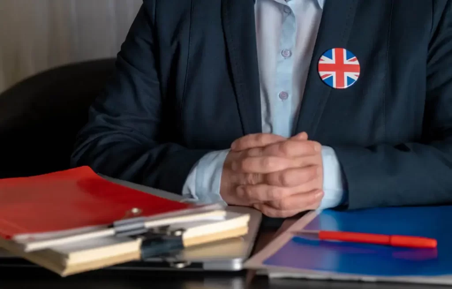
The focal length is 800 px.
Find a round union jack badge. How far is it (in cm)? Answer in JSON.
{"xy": [338, 68], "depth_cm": 119.9}
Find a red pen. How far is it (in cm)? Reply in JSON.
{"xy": [374, 238], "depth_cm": 83.2}
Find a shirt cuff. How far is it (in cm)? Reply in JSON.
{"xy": [332, 180], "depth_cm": 99.8}
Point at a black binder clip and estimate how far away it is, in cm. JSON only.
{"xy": [161, 242], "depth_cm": 79.1}
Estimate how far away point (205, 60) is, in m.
1.266
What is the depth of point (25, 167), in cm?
140.3
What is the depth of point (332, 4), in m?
1.213
